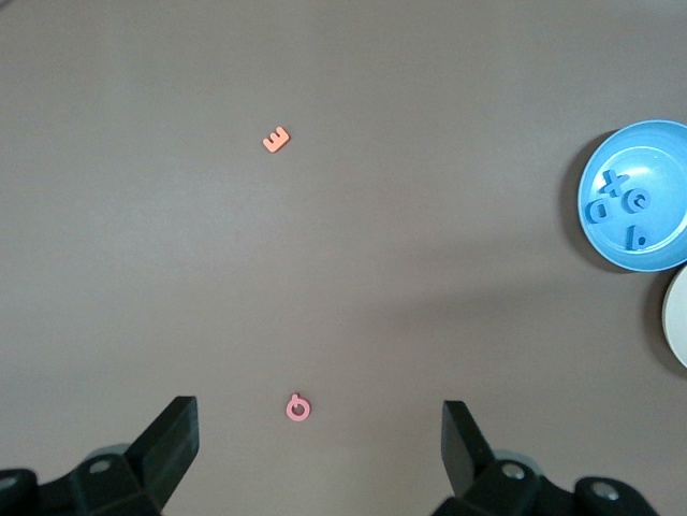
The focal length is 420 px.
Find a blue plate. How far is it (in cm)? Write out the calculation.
Location: (633, 185)
Edges: (632, 125), (632, 269)
Size in pixels = 269 - 125 = 144 px
Physical size ~ 19.0 cm
Distance = focal length * physical size / size in pixels = 420 * 19.0 / 144 = 55.4 cm
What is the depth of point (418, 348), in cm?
58.2
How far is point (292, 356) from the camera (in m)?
0.581
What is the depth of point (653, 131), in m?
0.545
